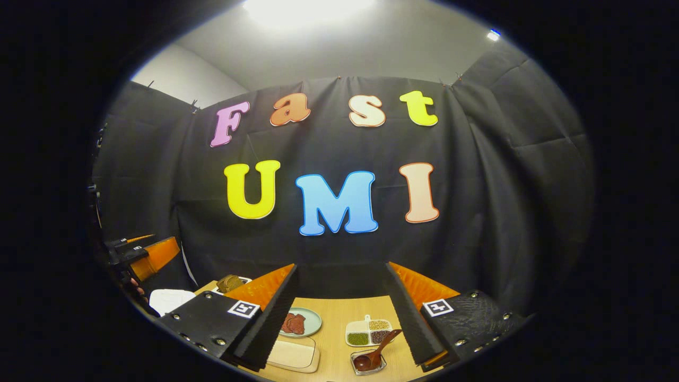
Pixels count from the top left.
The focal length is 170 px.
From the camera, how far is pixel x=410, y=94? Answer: 30.6 in.
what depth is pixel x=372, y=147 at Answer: 29.8 in.
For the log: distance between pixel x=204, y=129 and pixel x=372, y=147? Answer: 40.1 in.
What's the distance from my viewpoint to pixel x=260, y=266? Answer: 28.3 in.
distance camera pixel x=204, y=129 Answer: 28.5 in.
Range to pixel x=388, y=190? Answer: 28.7 in.
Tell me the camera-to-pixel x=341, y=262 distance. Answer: 27.9 in.
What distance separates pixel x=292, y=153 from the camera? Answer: 30.3 in.
